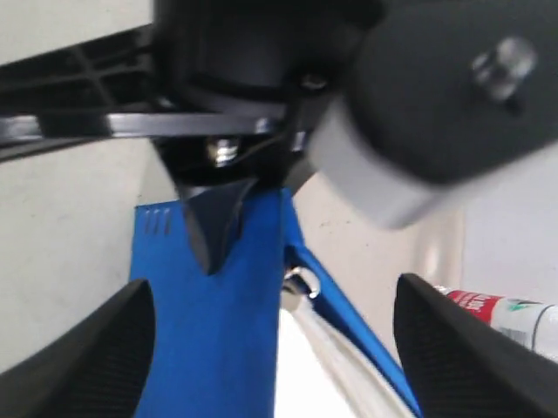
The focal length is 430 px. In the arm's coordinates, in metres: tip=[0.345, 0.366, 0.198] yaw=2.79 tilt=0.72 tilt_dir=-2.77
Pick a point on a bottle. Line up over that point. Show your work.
Bottle: pixel (526, 321)
Where the gripper would land: (103, 259)
Gap right in the picture: about 0.284 m
Gap up in the picture: about -0.047 m
Picture right, in the arm's axes = (cos(yaw), sin(yaw)) = (cos(2.79), sin(2.79)) = (-0.939, 0.344)
Picture up, in the arm's axes = (-sin(yaw), cos(yaw)) = (-0.344, -0.939)
Move = gap right * picture right + gap up * picture up = 0.284 * (-0.939, 0.344) + (-0.047) * (-0.344, -0.939) = (-0.251, 0.142) m
New position = tip + move = (0.345, 0.366) + (-0.251, 0.142) = (0.094, 0.508) m
Distance to move = sqrt((-0.251)^2 + 0.142^2) = 0.288 m
Lined up already (within 0.02 m)? 0.288 >= 0.02, so no
